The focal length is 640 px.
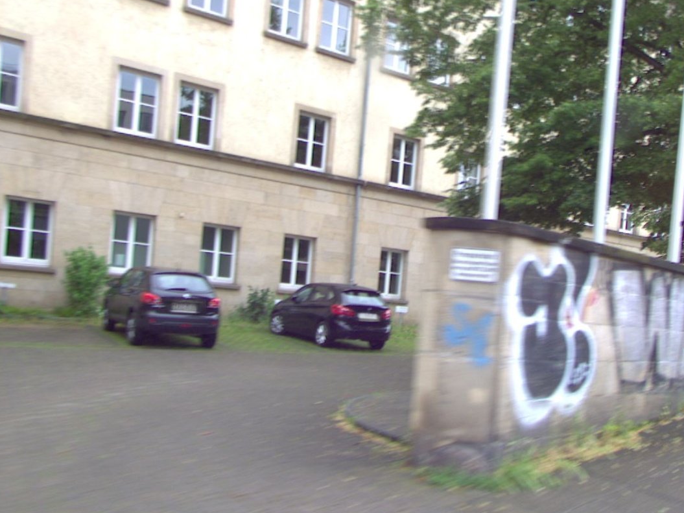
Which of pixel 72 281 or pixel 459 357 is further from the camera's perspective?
pixel 72 281

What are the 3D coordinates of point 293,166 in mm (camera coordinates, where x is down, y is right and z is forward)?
(-2683, -1511, 20372)

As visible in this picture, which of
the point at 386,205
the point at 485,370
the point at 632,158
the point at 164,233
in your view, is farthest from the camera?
the point at 386,205

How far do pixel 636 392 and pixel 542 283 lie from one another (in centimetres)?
203

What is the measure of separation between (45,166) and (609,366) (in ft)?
51.2

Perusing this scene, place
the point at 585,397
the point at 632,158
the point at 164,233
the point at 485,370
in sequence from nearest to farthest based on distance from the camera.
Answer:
the point at 485,370
the point at 585,397
the point at 632,158
the point at 164,233

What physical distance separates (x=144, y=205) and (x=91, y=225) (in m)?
1.53

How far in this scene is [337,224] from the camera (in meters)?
21.4

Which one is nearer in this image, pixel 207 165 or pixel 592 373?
pixel 592 373

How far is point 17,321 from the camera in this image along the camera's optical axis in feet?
50.4

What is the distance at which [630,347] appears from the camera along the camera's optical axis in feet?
20.1

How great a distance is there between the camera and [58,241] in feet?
56.7

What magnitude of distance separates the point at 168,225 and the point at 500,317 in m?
15.3

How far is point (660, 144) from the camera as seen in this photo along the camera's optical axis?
36.5ft

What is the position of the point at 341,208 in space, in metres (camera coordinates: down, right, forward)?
(-1.52, -0.01, 21.56)

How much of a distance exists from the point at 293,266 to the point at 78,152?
401 inches

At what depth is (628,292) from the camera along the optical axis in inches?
239

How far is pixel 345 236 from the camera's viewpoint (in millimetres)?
21566

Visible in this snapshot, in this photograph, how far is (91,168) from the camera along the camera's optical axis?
17737mm

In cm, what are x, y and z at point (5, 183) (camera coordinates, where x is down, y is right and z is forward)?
(-179, -858, 1671)

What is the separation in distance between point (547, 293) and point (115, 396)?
16.1 feet

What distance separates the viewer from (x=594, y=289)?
566 cm

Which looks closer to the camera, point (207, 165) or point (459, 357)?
point (459, 357)
